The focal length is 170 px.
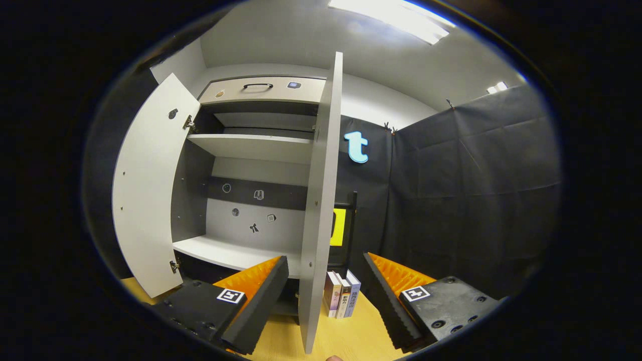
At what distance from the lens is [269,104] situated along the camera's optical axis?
1.354 feet

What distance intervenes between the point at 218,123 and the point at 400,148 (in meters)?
0.939

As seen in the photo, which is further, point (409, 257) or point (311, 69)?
point (311, 69)

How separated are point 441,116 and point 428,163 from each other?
1.063 feet

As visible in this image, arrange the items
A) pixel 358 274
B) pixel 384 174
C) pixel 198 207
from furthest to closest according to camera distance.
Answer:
pixel 384 174 → pixel 358 274 → pixel 198 207

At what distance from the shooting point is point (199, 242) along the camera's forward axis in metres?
0.407

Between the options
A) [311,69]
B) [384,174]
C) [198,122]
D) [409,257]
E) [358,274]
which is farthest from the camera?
[311,69]

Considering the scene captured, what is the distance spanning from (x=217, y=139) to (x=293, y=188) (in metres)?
0.346

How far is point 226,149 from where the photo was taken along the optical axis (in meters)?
0.471

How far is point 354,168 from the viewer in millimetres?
847

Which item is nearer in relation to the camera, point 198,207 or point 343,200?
point 198,207

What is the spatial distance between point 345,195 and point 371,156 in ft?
0.986

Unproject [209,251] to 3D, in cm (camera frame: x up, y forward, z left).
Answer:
(-23.1, 36.5, 34.2)

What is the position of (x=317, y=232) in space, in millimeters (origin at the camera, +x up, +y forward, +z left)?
(-57, 163, 5)

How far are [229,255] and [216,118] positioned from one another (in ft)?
1.798

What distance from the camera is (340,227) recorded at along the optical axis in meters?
0.771

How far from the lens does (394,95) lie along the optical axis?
1.240 metres

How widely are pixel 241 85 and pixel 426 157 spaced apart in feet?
2.833

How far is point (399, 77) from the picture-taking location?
110.8 centimetres

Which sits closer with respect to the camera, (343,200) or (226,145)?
(226,145)

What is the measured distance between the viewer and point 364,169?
851 millimetres

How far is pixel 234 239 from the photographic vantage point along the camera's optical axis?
1.779 feet

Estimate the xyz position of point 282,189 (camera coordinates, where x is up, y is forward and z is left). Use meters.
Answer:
(-0.023, 0.605, 0.152)
